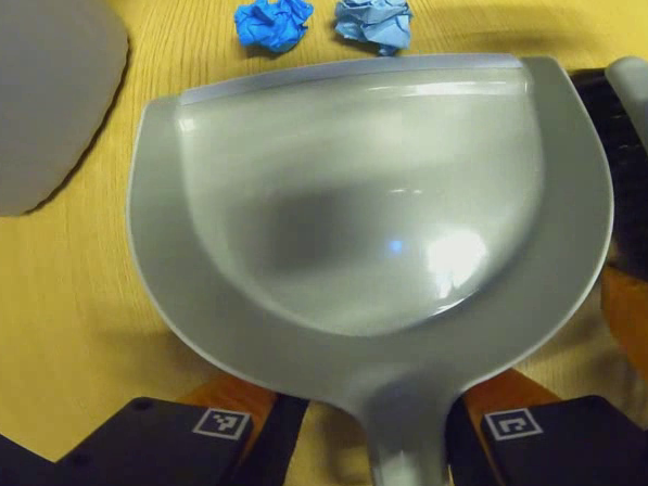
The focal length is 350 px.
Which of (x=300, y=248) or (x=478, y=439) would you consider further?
(x=300, y=248)

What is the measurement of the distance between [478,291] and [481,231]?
0.099 feet

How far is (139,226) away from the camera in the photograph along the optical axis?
0.434ft

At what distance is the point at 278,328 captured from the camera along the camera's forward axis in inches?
5.56

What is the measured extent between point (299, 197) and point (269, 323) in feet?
0.208

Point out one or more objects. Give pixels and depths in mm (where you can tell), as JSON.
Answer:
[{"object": "wooden desktop", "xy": [30, 292]}, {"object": "grey dustpan", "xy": [367, 204], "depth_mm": 149}]

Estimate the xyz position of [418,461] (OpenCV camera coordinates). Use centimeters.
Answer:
(2.6, 7.8, 8.5)

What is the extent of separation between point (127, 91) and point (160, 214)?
12.3 centimetres

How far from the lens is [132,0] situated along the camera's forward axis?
0.628ft

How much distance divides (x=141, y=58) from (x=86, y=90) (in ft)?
0.194

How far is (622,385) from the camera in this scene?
14.3cm

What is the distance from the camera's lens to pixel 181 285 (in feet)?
0.443

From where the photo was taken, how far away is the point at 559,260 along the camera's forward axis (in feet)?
0.382

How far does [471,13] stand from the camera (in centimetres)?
15.8

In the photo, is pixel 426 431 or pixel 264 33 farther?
pixel 264 33

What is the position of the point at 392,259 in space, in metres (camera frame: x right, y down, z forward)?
(0.029, 0.008, 0.147)

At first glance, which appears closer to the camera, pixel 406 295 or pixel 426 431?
pixel 426 431

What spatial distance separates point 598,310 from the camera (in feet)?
0.482
